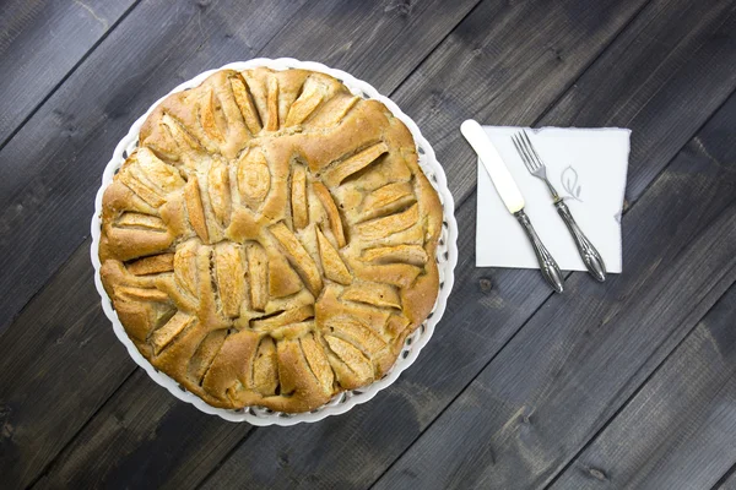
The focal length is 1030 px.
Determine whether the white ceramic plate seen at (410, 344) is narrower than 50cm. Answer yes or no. Yes
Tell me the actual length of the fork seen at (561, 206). Around 16cm
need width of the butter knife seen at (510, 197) Around 2cm
